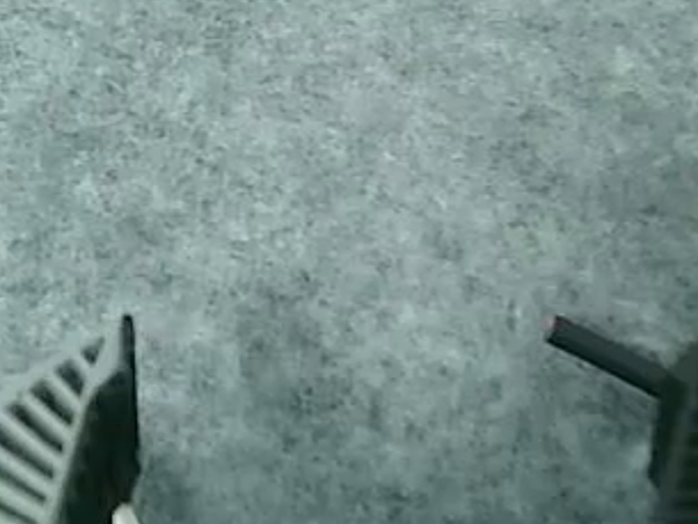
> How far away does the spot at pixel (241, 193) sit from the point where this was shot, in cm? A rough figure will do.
From the lens, the spot at pixel (241, 193) is about 18 cm away.
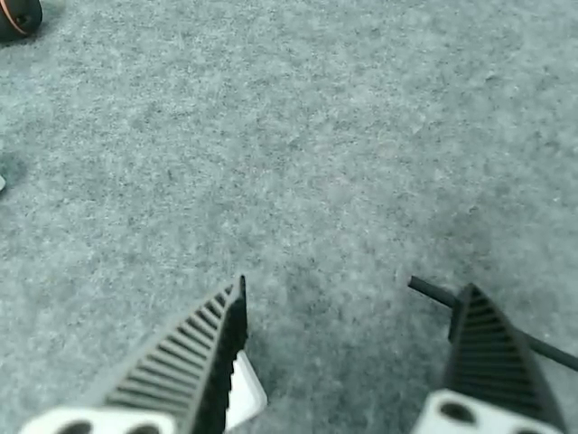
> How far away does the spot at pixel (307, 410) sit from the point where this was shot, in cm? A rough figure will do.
From the lens, the spot at pixel (307, 410) is about 15 cm away.
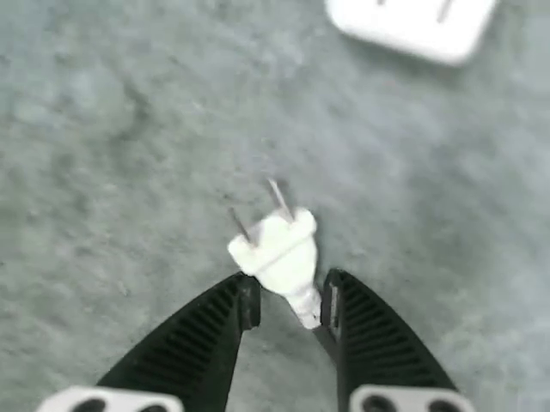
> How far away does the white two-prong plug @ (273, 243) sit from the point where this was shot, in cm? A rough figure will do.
From the lens, the white two-prong plug @ (273, 243) is about 11 cm away.
